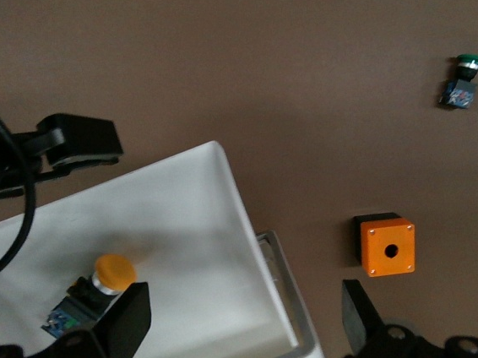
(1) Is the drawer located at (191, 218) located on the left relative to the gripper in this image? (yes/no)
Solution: Yes.
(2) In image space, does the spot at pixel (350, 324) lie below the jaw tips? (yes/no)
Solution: Yes.
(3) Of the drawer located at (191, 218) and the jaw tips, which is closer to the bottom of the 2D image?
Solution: The jaw tips.
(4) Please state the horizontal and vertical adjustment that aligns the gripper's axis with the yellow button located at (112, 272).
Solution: Left: 12.3 cm and down: 4.5 cm.
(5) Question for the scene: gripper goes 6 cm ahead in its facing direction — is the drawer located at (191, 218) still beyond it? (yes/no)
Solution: Yes.
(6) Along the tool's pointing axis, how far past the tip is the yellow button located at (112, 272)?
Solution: 11.5 cm.
